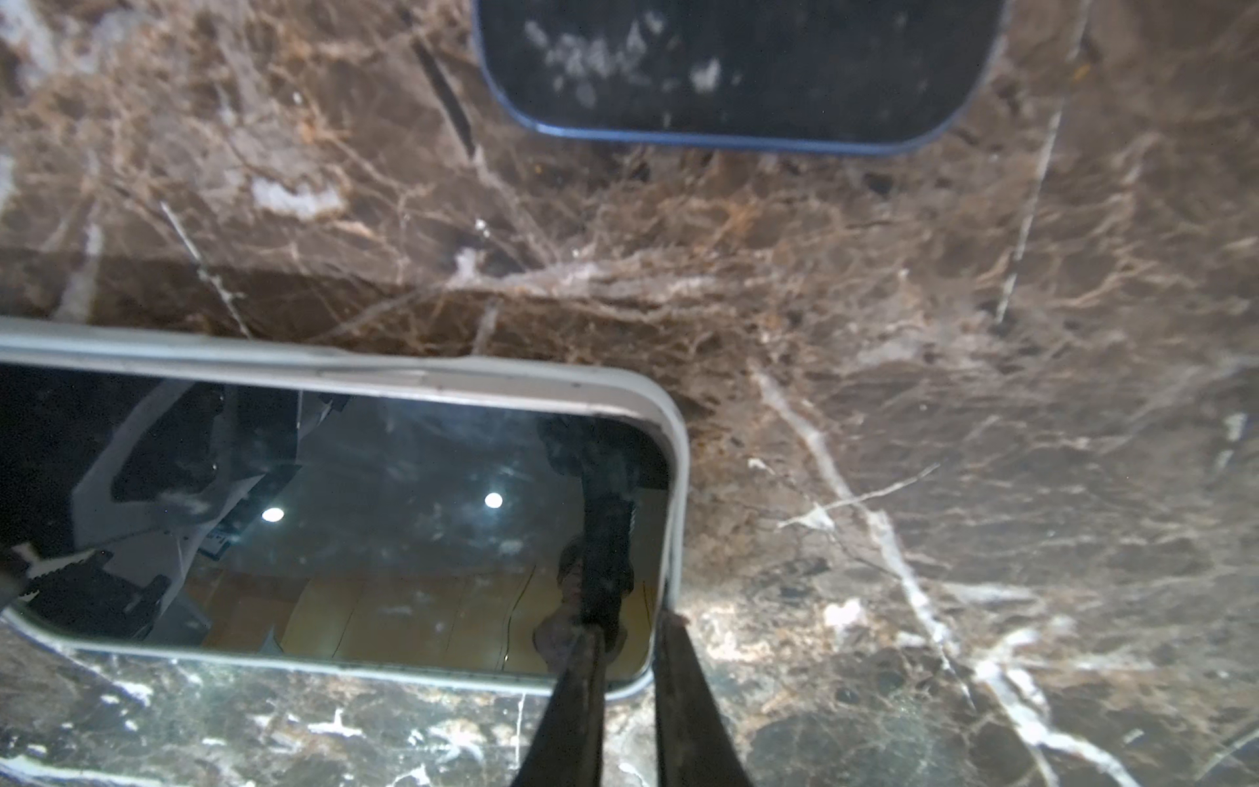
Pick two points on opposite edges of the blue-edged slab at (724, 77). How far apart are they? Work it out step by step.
True span ≈ 6.9 cm
Opposite edges: (484, 77), (985, 77)
Span in pixels = 985 - 484 = 501 px
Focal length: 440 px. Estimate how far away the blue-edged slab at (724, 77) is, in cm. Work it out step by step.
Distance = focal length · true span / span in pixels = 440 · 6.9 / 501 = 6.1 cm
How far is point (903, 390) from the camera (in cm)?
8.3
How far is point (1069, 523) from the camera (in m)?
0.091
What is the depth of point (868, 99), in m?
0.061
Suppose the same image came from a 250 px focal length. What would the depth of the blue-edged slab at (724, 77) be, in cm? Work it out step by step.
Distance = focal length · true span / span in pixels = 250 · 6.9 / 501 = 3.4 cm
